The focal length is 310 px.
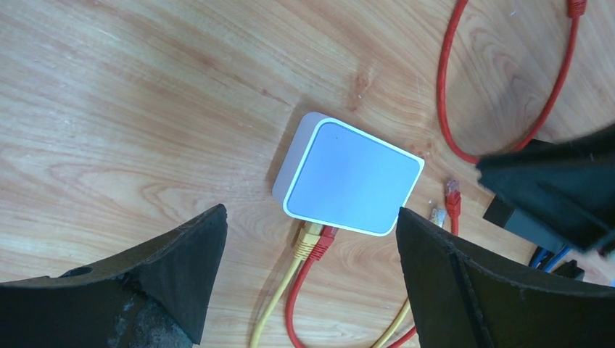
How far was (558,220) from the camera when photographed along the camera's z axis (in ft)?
0.690

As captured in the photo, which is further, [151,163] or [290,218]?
[290,218]

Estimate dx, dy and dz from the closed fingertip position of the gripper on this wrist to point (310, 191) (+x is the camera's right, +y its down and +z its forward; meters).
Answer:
(0.000, -0.008, 0.057)

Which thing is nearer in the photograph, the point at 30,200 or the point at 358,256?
the point at 30,200

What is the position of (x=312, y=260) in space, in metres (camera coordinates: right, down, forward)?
(-0.001, 0.065, 0.242)

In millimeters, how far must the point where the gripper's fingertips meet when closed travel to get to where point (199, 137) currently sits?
85

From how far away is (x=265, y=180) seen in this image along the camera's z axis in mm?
213

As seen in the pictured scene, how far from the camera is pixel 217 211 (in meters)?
0.134

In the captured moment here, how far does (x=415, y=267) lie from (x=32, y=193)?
18.8 centimetres

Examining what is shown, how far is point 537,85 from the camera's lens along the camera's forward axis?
1.015 ft

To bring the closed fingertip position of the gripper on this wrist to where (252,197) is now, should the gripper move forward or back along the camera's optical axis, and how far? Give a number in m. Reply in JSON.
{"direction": "forward", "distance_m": 0.065}

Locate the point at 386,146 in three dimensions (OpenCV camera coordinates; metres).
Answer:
(0.052, -0.021, 0.222)

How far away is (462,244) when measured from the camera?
0.323ft

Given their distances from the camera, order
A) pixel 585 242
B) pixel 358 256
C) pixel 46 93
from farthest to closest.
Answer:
pixel 358 256 > pixel 585 242 > pixel 46 93

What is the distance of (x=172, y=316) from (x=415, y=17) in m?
0.231

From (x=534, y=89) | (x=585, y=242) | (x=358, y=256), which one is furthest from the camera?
(x=534, y=89)

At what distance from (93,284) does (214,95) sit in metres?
0.140

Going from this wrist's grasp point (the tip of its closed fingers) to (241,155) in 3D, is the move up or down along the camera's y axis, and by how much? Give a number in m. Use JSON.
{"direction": "up", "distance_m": 0.031}

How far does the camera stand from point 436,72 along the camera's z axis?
0.808 ft

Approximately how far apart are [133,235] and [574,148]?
29.6cm

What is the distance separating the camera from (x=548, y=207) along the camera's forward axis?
213 millimetres

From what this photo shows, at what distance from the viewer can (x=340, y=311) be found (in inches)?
11.65

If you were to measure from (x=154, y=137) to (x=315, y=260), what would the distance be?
0.507 ft

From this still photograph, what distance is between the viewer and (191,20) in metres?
0.162

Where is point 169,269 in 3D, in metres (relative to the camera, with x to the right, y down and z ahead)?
(-0.040, 0.026, 0.087)

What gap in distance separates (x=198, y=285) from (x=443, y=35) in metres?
0.239

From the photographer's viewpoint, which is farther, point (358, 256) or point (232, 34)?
point (358, 256)
